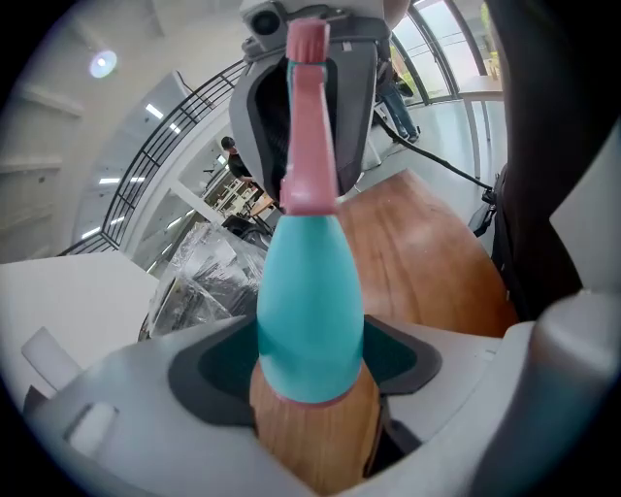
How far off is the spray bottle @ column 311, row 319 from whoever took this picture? 6.0 cm
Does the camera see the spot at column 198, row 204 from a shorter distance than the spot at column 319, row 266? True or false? false
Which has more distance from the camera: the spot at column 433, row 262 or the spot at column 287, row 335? the spot at column 433, row 262
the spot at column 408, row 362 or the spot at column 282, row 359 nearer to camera the spot at column 408, row 362
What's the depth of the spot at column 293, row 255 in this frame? 6.6 cm
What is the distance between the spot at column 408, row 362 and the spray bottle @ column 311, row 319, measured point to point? 4.3 cm
